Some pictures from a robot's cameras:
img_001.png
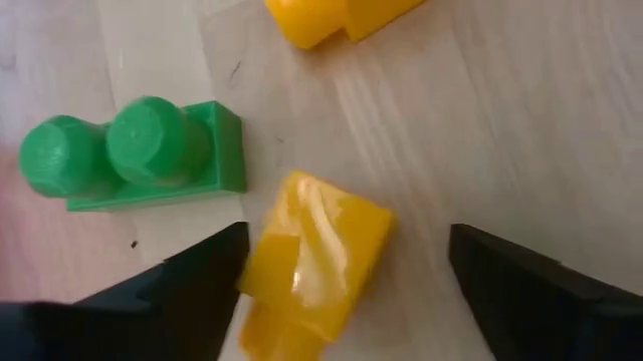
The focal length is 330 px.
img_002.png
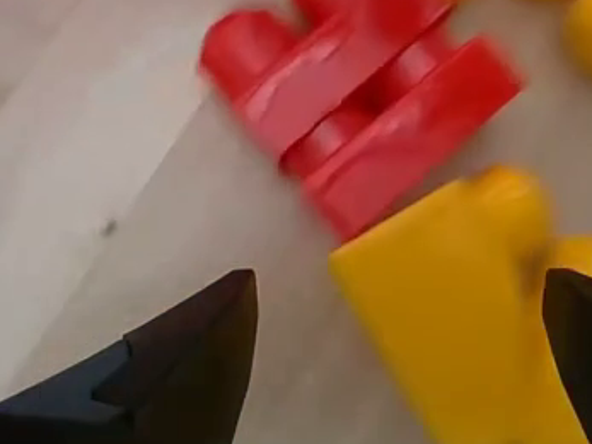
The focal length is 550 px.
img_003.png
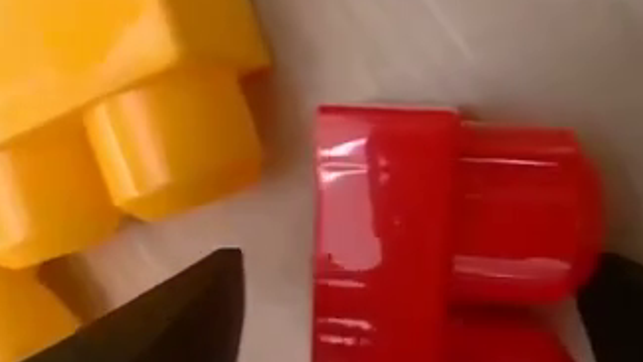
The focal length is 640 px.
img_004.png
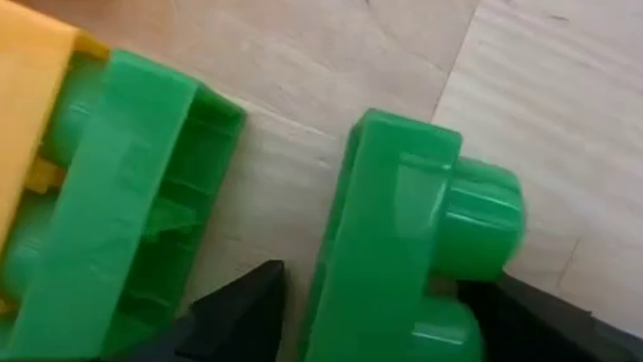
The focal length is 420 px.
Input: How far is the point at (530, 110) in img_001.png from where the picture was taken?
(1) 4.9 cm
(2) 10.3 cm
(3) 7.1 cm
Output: (2)
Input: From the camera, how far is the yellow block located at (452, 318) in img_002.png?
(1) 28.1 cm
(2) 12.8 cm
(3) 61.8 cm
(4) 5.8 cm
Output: (2)
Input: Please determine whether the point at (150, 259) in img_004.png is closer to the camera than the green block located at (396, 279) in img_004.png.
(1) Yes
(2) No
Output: (2)
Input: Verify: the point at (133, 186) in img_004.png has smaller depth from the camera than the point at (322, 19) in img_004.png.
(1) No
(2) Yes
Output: (2)
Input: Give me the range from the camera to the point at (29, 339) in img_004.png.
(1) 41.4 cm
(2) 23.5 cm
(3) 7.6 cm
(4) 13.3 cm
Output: (3)
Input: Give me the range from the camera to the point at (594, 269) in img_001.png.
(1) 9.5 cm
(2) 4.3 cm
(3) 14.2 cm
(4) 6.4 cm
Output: (1)
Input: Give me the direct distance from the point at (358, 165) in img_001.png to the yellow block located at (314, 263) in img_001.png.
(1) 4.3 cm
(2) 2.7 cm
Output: (1)
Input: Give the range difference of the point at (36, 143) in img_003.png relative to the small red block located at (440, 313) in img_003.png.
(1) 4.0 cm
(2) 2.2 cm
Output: (2)
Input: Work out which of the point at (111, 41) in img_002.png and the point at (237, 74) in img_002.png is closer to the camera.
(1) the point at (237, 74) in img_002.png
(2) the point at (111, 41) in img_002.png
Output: (1)
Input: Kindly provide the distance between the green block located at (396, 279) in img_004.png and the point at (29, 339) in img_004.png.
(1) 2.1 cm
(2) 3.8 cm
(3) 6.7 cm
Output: (3)
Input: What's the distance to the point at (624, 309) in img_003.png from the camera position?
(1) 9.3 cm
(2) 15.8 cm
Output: (1)
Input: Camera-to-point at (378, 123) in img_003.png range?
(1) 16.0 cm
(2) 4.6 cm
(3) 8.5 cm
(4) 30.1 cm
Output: (3)
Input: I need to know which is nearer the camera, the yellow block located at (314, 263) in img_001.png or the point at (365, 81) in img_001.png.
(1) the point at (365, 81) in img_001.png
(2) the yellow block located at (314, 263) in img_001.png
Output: (2)
